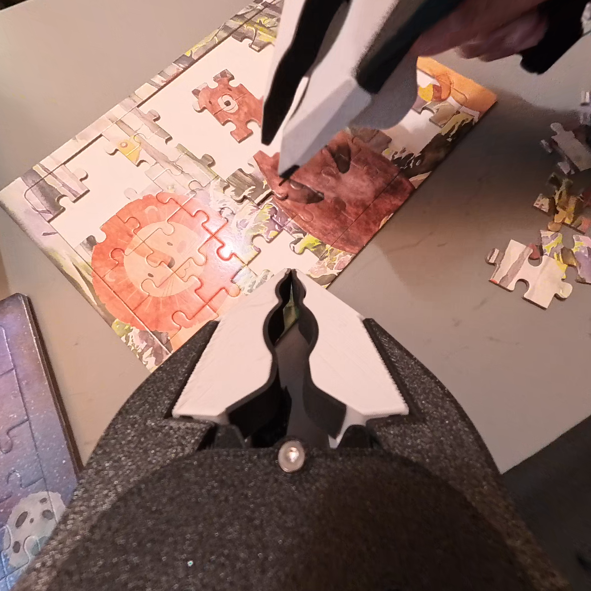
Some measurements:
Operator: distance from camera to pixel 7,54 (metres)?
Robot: 0.210 m
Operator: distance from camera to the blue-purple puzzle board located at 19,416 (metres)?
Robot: 0.136 m
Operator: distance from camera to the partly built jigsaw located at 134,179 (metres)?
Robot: 0.176 m
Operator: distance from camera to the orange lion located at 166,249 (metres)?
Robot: 0.162 m
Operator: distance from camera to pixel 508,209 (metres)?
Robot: 0.162 m
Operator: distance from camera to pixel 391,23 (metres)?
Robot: 0.082 m
